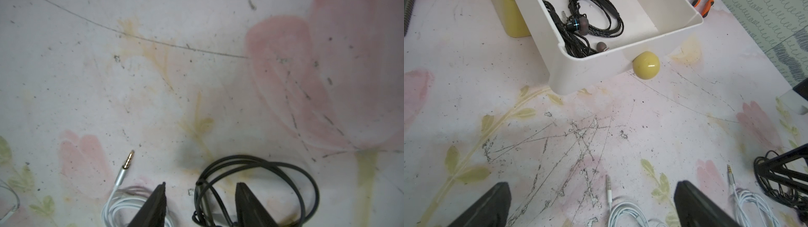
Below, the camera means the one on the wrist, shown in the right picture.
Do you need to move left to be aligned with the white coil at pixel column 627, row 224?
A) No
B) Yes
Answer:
A
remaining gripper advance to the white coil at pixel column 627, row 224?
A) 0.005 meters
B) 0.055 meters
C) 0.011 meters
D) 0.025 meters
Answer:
B
